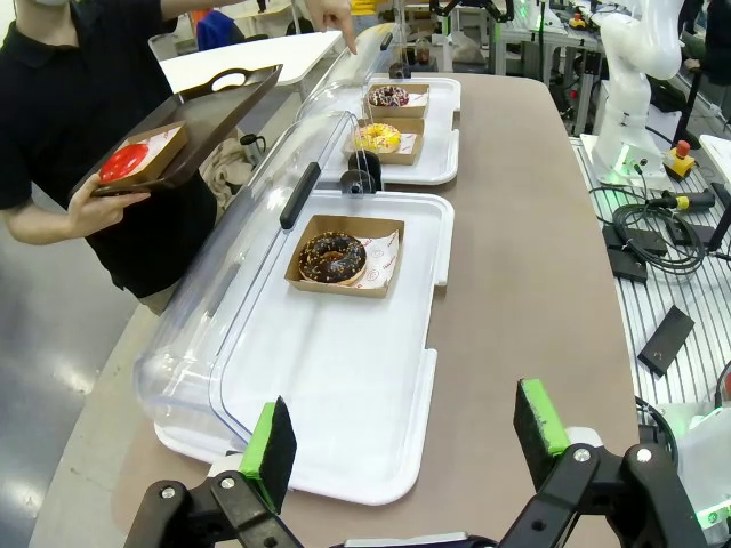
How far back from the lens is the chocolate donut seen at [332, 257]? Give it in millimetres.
561 mm
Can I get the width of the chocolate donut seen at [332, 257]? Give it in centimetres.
9.3 cm
